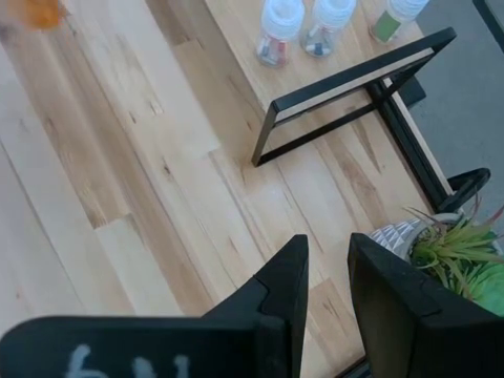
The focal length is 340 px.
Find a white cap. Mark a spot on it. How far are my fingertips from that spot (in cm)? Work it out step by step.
Where the fingertips would meet: pixel (331, 250), depth ~ 10.9 cm
White cap: pixel (282, 17), depth ~ 26.9 cm
Ahead = object depth - fingertip depth = 26.9 - 10.9 = 16.0 cm
Right of the fingertips ~ -2.2 cm
Down from the fingertips ~ -15.6 cm
Straight-line distance = sqrt(ahead**2 + right**2 + down**2) = sqrt(16.0**2 + (-2.2)**2 + (-15.6)**2) = 22.5 cm
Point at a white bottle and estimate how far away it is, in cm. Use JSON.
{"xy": [392, 20], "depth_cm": 31.6}
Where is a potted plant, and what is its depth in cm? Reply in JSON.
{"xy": [445, 243], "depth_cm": 31.5}
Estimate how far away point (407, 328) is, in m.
0.068
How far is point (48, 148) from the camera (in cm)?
39.7
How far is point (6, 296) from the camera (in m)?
0.362
